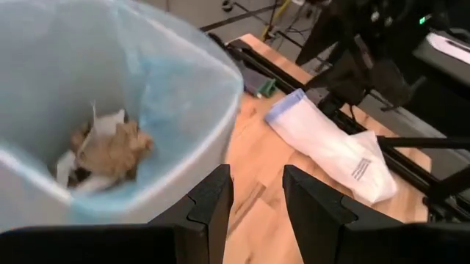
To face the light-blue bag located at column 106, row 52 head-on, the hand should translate 171 mm left and 52 mm up.
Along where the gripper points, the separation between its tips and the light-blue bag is 210 mm.
